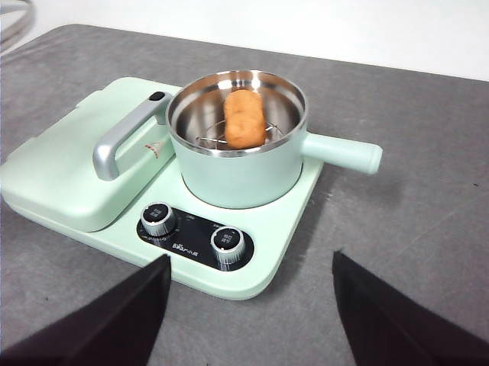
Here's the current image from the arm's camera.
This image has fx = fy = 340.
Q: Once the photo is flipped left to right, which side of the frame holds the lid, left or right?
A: right
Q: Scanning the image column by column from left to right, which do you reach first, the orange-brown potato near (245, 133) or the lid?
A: the lid
